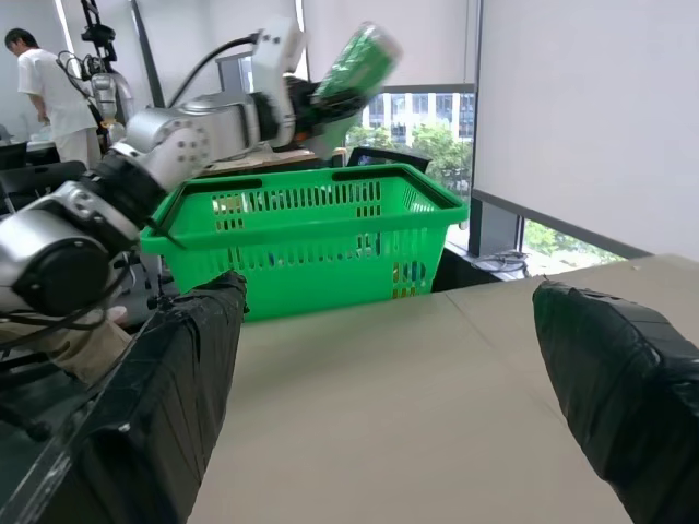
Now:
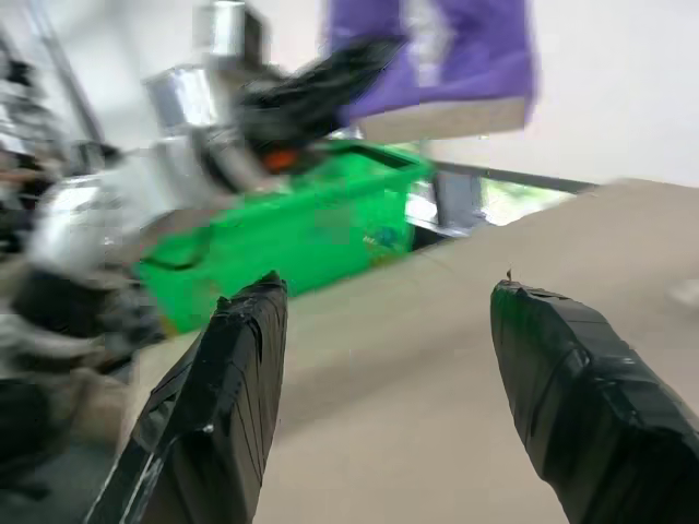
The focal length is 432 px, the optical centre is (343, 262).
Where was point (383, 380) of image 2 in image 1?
[381, 428]
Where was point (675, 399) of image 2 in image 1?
on the gripper
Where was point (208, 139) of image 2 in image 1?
moved
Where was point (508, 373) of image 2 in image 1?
on the gripper
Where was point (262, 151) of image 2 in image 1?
moved
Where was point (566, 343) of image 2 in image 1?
on the gripper
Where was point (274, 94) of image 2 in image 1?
moved
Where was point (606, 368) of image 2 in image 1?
on the gripper
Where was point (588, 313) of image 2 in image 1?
on the gripper
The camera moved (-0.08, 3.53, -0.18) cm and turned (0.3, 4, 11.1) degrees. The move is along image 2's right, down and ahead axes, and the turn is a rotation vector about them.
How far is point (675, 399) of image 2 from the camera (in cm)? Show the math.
In image 1: it moves with the camera, so can't triangulate
Depth: about 6.0 cm
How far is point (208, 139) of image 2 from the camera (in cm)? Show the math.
In image 1: it moved, so can't triangulate
Depth: about 25.9 cm
